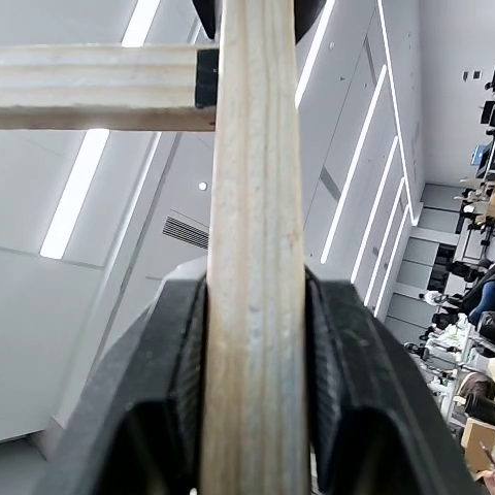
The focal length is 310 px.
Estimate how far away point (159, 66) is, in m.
0.121
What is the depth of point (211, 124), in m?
0.119
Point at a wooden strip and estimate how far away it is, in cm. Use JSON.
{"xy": [88, 87], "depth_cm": 12.1}
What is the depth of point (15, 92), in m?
0.122
